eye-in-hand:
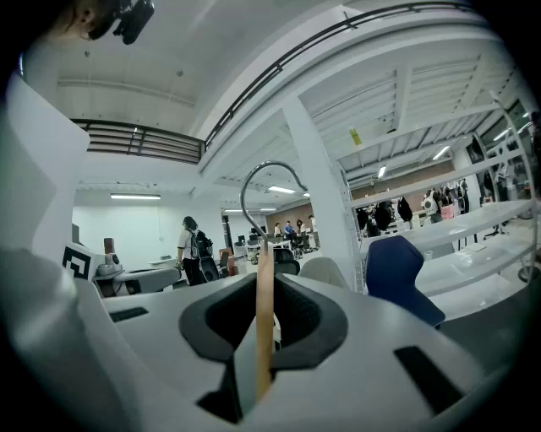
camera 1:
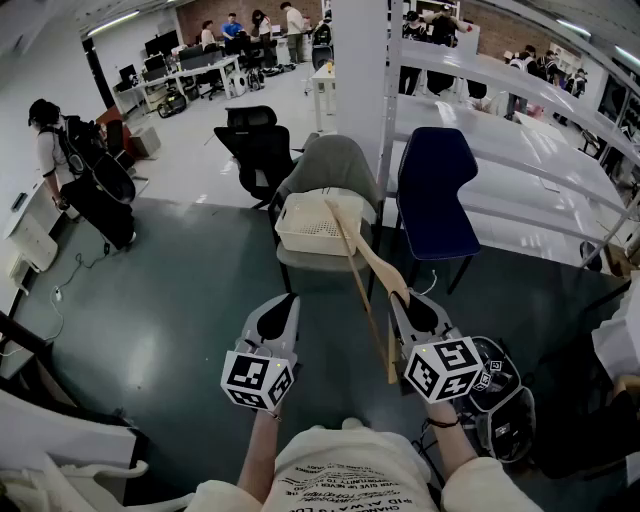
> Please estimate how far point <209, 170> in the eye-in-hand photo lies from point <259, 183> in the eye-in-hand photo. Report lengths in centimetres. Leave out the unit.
194
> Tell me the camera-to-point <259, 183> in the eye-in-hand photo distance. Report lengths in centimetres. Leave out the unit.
409
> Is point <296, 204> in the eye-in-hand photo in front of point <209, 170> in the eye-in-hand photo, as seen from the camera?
no
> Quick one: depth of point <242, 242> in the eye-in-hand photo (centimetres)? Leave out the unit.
571
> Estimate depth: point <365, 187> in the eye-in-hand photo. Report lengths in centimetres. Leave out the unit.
460
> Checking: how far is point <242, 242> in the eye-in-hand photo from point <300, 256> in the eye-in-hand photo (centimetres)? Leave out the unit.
266
